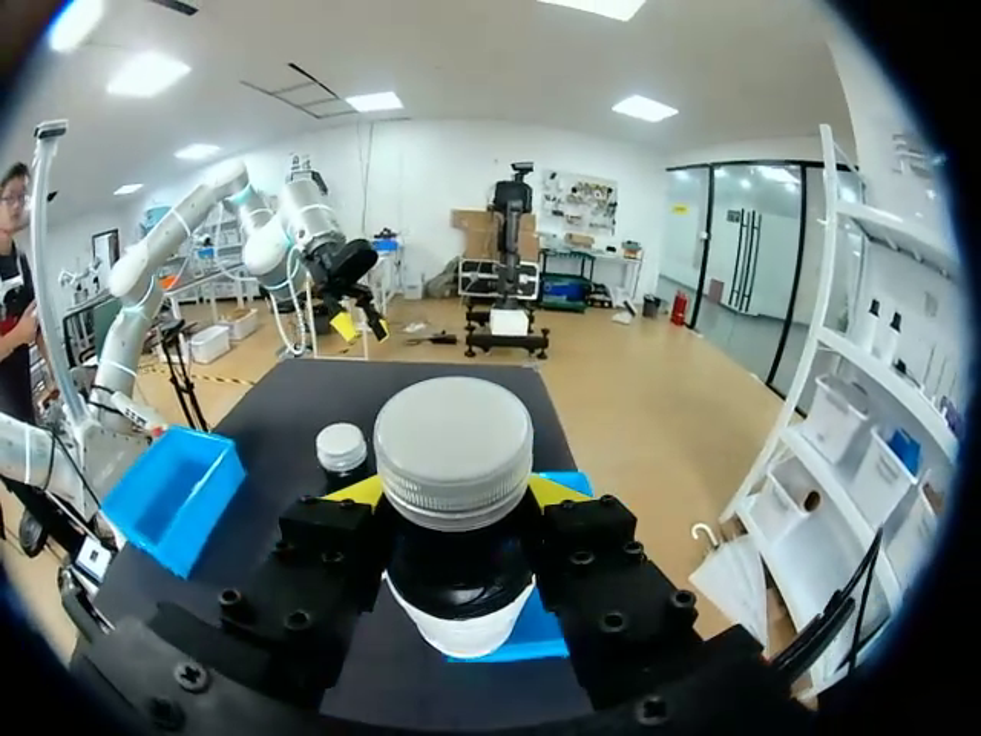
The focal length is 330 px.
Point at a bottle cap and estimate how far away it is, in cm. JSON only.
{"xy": [454, 436], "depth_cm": 7.9}
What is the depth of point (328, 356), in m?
2.494
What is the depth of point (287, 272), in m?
0.556
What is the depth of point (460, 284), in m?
3.728
